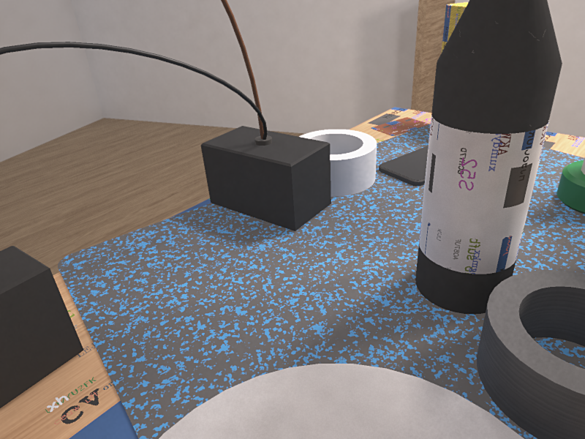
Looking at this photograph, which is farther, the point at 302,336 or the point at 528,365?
the point at 302,336

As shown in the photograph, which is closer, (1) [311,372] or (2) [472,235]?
(1) [311,372]

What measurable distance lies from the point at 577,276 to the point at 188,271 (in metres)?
0.32

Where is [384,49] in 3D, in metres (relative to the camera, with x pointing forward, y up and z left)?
(2.629, 1.006, -0.543)

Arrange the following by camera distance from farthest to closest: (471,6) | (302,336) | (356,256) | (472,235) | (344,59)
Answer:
(344,59) → (356,256) → (302,336) → (472,235) → (471,6)

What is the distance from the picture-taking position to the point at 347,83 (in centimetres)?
281.1

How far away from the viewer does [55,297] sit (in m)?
0.31

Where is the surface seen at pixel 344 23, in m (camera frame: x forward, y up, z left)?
(2.643, 1.164, -0.311)

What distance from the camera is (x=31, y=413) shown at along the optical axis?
30.1 centimetres

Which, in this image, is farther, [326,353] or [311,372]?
[326,353]

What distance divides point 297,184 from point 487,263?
20.1 cm

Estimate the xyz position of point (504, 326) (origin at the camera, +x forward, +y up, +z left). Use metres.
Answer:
(0.276, -0.067, -0.132)

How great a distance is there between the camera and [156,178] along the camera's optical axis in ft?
8.47

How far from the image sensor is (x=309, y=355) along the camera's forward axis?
32.8 cm

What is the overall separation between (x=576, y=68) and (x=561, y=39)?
0.17m

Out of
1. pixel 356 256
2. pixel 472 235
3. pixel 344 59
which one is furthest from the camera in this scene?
pixel 344 59

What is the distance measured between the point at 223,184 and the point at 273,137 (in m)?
0.08

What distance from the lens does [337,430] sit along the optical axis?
267 mm

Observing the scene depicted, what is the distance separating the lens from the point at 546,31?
262 mm

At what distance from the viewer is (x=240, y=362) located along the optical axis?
1.071ft

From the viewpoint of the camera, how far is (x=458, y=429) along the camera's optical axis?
25.6 centimetres

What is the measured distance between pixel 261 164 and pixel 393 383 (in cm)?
26.0

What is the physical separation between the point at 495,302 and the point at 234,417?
0.18 m
